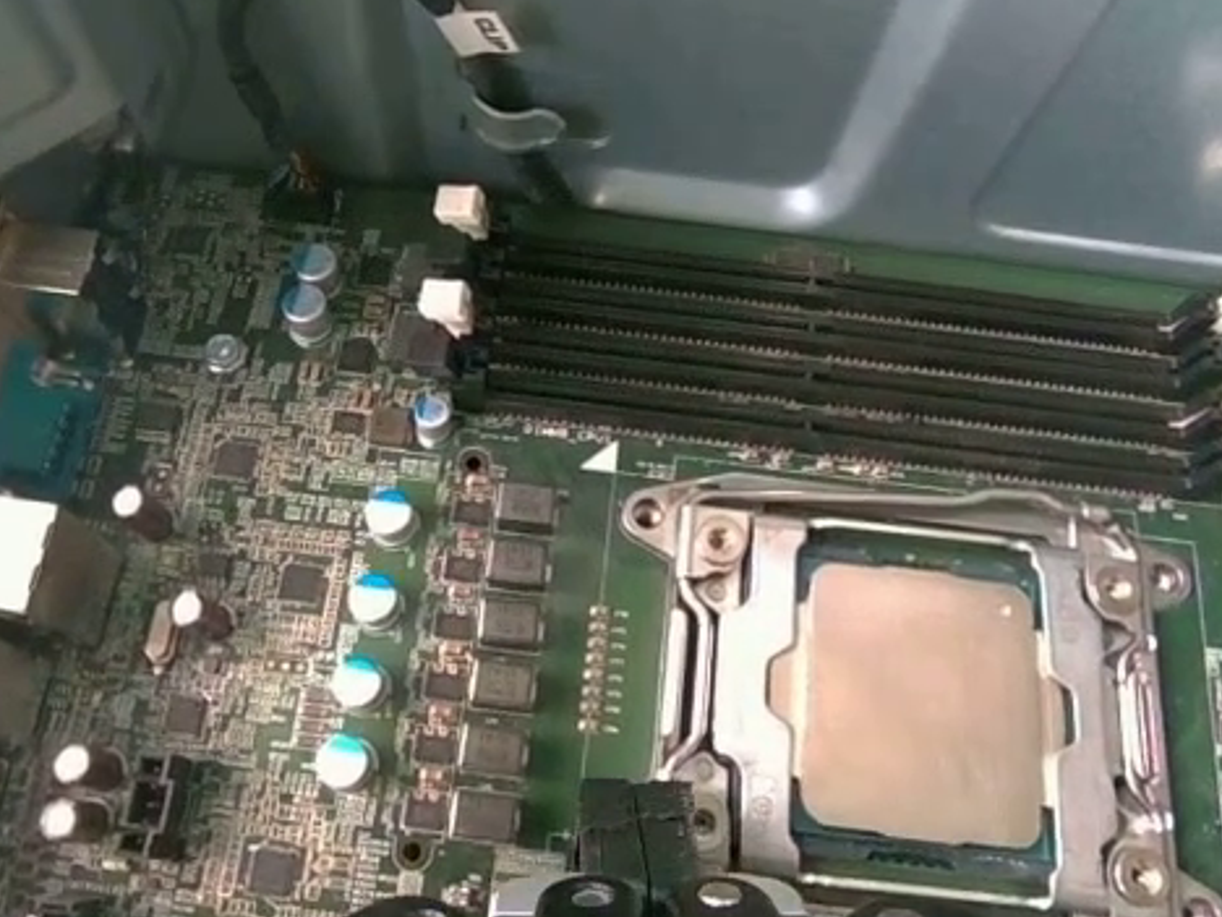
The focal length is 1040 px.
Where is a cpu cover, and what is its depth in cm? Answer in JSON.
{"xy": [925, 521], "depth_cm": 18.7}
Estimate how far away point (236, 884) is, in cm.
16.1
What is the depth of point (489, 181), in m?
0.207
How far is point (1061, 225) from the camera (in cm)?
20.0
